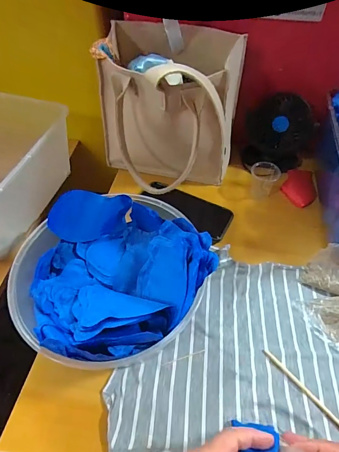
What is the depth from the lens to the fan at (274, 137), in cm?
59.3
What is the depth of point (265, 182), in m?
0.545
